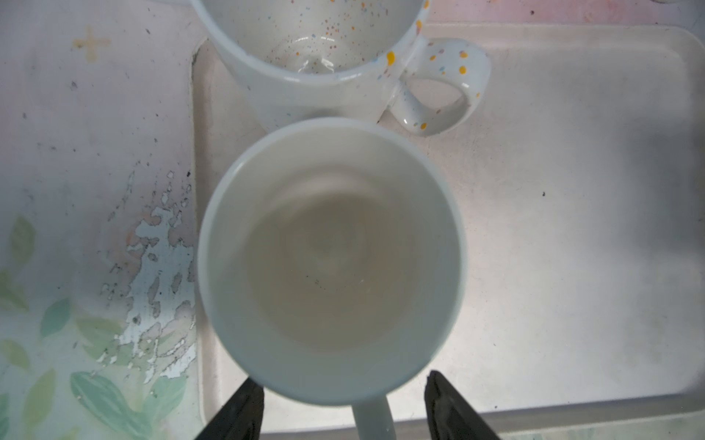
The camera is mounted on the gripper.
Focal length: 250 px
[request] In gripper-forward terms, how far away is the plain white mug from the tips? Tell me briefly.
[reply] Roughly 79 mm.
[request] Follow the gripper's pointing line: does it get within 20 mm of the plain white mug?
[reply] Yep.
